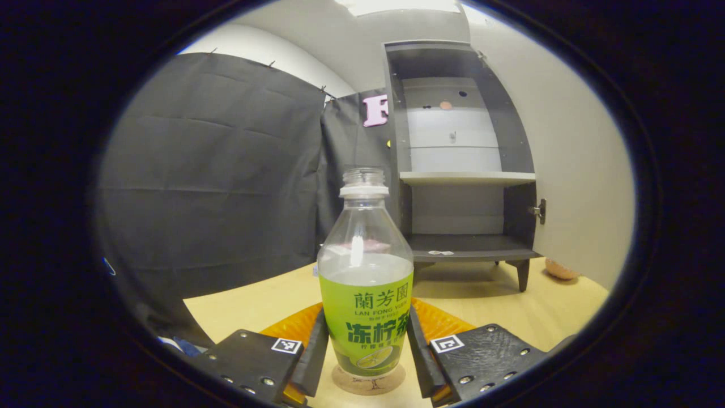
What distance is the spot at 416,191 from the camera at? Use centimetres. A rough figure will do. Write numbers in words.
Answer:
Seventy-three centimetres.
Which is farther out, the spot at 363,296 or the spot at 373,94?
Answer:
The spot at 373,94.
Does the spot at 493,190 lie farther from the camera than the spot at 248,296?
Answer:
Yes.
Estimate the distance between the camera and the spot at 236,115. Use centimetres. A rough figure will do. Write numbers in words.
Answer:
Seventy-seven centimetres.
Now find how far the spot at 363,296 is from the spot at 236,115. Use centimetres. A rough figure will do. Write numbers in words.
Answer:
One hundred twenty-two centimetres.
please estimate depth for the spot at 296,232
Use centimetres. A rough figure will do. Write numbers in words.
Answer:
One hundred eleven centimetres.
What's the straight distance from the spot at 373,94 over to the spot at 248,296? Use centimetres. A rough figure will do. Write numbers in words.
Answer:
One hundred seventy-eight centimetres.
